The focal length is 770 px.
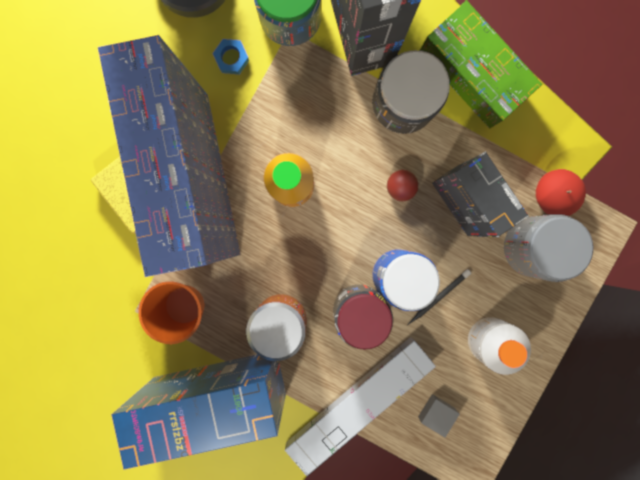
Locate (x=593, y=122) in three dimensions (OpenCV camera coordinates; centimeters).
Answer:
(63.5, -27.3, 179.0)

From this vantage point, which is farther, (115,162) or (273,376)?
(115,162)

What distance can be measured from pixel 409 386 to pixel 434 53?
407mm

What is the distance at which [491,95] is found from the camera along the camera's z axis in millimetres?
908

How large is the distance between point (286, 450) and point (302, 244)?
256mm

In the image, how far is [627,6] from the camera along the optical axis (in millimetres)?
1788

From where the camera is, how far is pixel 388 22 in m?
0.76

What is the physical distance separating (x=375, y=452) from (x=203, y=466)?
0.88 meters

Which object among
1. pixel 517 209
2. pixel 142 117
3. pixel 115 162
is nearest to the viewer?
pixel 142 117

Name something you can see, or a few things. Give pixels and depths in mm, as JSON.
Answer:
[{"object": "jar", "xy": [549, 247], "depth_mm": 862}]

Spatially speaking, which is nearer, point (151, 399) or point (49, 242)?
point (151, 399)

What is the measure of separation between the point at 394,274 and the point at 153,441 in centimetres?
30.4

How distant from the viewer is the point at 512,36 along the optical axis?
70.40 inches

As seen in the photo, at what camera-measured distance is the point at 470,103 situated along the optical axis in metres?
0.97

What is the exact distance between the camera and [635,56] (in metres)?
1.79

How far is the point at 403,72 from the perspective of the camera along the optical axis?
861 mm

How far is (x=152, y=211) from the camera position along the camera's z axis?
0.68 metres

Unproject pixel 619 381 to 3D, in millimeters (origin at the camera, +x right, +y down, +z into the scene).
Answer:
(503, 238, 1295)
